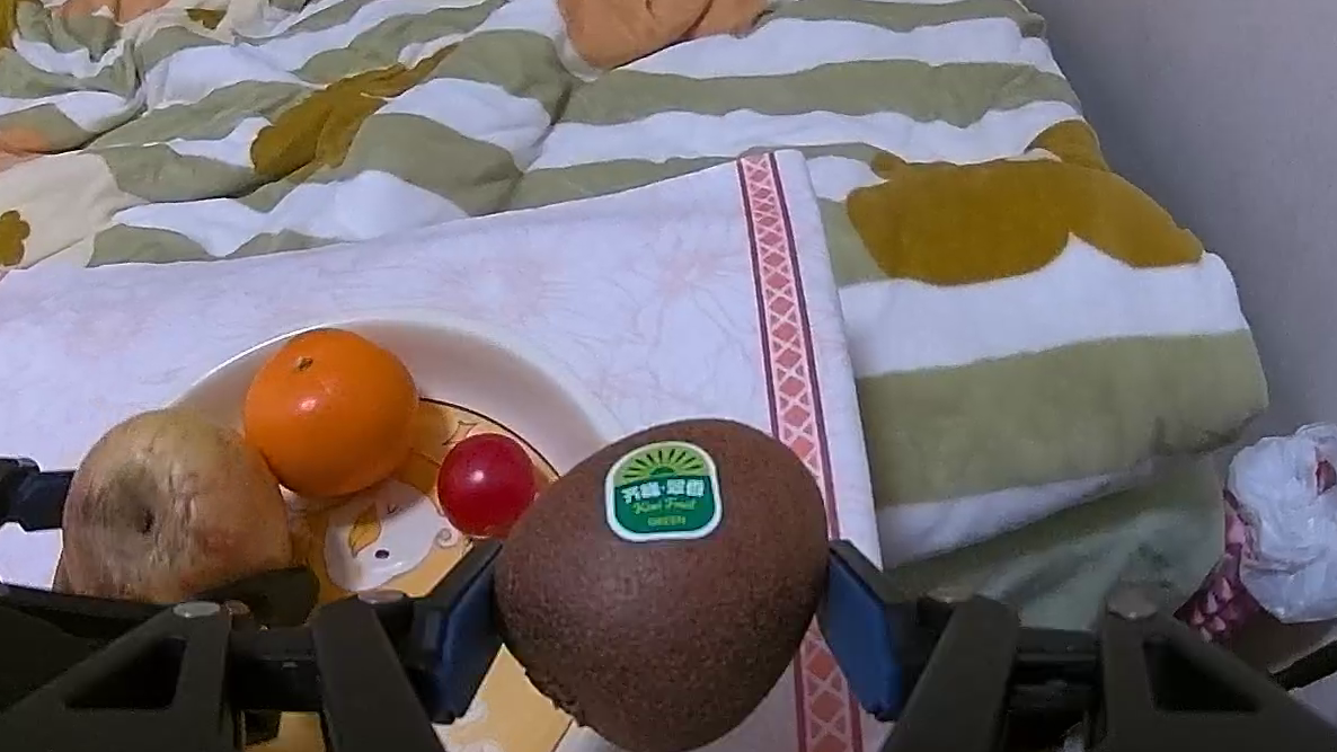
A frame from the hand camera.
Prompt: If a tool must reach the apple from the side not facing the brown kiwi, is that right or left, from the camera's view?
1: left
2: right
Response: 1

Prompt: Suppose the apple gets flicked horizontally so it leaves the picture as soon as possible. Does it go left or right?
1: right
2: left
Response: 2

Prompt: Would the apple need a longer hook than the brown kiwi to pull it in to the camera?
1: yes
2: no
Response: 1

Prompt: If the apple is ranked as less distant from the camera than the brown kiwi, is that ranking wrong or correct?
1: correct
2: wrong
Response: 2

